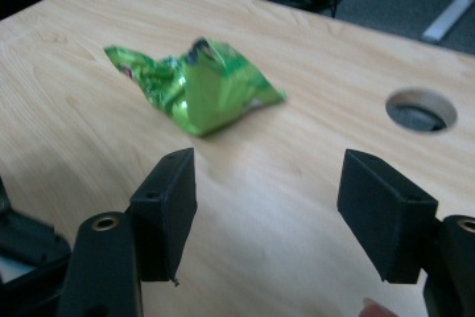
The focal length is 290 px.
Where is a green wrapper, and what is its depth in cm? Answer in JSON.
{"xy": [198, 82], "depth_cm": 18.5}
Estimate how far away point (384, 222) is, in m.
0.078
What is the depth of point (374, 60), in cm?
26.6
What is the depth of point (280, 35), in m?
0.310
